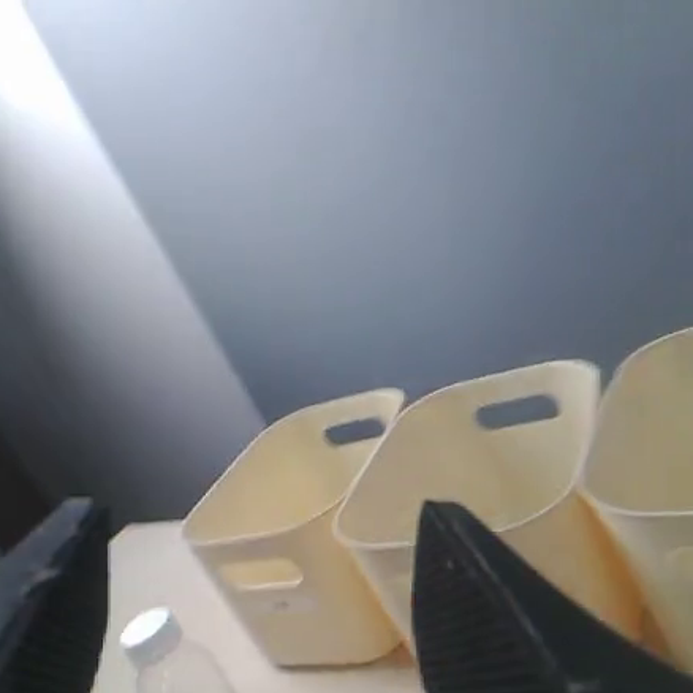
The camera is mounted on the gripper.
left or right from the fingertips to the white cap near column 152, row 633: Left.
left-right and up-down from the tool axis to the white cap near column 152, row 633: 2.8 inches left, then 11.1 inches down.
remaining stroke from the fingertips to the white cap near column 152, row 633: 12.4 inches.
